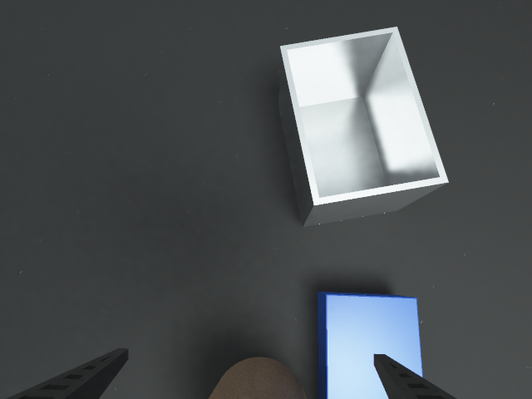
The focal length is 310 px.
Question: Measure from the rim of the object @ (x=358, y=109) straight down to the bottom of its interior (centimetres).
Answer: Approx. 8.9 cm

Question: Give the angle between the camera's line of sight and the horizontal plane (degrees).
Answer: Approx. 76°

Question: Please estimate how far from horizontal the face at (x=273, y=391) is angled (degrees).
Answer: Approx. 90°

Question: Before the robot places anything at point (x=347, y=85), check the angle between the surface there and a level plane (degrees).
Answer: Approx. 90°

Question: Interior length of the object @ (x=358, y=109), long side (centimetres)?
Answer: Approx. 12.1 cm

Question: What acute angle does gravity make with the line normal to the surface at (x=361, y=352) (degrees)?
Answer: Approx. 0°

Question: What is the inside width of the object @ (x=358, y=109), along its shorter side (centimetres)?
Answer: Approx. 8.4 cm

